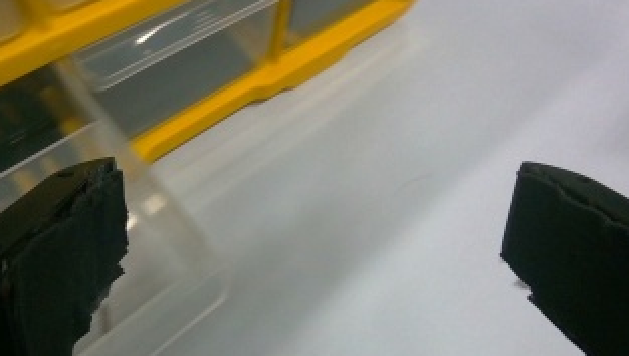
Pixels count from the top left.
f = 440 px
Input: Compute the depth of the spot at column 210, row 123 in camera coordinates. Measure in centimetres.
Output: Maybe 26.2 cm.
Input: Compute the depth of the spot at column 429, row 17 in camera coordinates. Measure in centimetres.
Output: Maybe 36.3 cm.
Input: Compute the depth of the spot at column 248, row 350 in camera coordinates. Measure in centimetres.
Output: Maybe 22.2 cm.
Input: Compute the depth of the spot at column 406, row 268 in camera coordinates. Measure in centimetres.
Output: Maybe 26.0 cm.
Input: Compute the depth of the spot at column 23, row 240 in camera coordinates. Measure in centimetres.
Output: Maybe 6.1 cm.
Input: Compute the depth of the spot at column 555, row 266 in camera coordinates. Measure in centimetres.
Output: Maybe 8.4 cm.
